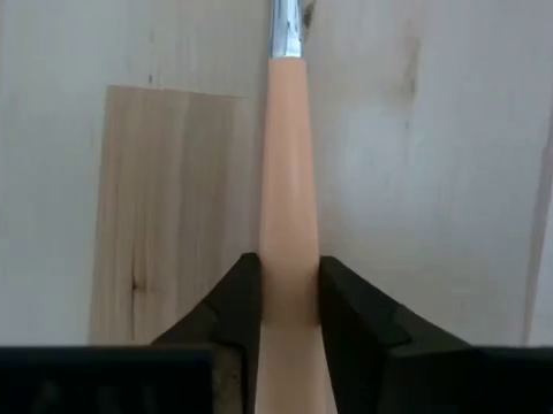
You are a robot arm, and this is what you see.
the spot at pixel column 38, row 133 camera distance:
10 centimeters
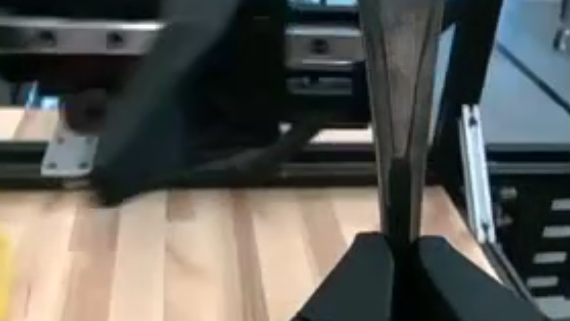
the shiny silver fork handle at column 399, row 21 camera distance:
10 centimeters
